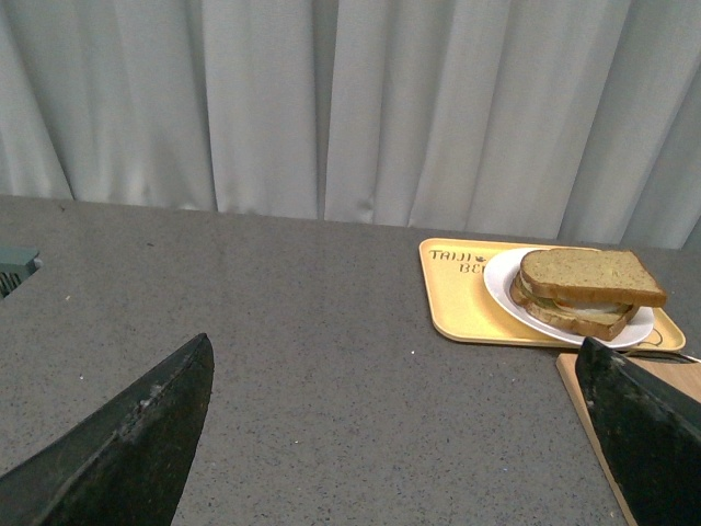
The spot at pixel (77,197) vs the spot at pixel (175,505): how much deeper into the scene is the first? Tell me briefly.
That's about 69.3 centimetres.
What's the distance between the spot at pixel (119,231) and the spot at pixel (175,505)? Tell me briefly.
69.9 centimetres
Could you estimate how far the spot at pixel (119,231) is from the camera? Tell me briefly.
The camera is 69.0 centimetres from the spot at pixel (119,231).
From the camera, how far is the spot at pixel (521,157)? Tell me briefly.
That's 66.9 centimetres.
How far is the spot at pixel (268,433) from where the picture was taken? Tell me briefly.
39.6 centimetres, roughly.
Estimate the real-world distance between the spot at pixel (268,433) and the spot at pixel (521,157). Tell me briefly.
It comes to 54.0 centimetres.
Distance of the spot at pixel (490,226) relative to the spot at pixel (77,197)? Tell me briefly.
I'd say 72.9 centimetres.
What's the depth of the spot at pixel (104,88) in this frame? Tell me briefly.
I'd say 66.5 centimetres.
